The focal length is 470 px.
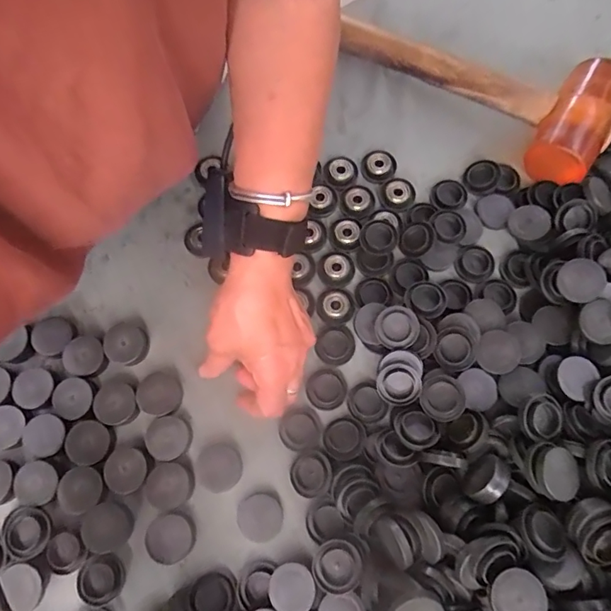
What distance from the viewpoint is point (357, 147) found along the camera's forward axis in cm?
45.2

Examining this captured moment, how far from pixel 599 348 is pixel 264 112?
0.294 metres

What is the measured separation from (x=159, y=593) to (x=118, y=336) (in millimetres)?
194

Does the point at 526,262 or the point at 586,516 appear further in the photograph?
the point at 526,262

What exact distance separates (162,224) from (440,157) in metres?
0.267

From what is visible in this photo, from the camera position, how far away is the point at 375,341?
377 millimetres

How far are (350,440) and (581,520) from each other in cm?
15.8

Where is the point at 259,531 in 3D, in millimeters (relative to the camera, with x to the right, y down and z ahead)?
(-34, 166, 346)

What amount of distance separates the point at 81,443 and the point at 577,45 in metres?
0.608

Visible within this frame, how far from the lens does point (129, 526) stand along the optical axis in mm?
351

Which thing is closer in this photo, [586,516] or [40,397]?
[586,516]

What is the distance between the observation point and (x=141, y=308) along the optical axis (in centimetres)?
41.2

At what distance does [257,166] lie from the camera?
0.299 meters

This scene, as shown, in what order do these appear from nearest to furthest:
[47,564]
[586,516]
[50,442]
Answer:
1. [586,516]
2. [47,564]
3. [50,442]

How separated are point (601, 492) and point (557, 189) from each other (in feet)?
0.800

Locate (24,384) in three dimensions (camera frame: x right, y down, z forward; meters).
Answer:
(-0.224, 0.063, 0.377)

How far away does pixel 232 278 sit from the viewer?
12.90 inches

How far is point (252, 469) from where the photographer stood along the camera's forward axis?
364 millimetres

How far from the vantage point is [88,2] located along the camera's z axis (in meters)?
0.195

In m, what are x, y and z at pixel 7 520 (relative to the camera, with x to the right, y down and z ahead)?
(-0.222, 0.161, 0.353)

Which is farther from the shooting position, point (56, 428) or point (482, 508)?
point (56, 428)

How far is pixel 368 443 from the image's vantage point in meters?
0.365

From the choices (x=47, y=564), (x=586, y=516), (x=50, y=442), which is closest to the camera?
(x=586, y=516)
